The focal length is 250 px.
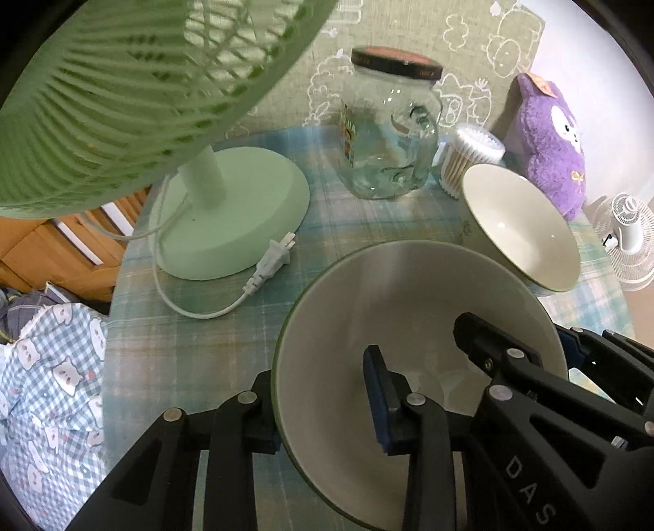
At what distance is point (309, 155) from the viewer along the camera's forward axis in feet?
0.867

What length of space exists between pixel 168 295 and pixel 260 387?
14.8cm

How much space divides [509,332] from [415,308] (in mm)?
54

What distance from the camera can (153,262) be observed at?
178mm

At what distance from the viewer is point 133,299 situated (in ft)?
0.584

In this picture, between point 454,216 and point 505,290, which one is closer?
point 505,290

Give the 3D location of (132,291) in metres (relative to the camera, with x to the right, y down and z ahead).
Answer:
(-0.184, 0.007, 0.181)

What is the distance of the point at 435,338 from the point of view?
134 mm

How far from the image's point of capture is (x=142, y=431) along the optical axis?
127mm

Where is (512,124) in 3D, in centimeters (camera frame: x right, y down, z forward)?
(28.3, -24.8, 25.0)

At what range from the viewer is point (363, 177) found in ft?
0.689

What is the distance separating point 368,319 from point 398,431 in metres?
0.063

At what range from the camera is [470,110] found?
0.255 meters

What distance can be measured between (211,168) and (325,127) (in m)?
0.175

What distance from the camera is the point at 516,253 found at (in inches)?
7.23

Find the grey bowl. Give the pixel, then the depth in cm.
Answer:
(409, 327), 13.3 cm

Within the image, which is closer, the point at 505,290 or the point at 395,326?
the point at 505,290

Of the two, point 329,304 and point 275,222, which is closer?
point 329,304

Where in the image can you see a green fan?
[135, 90]
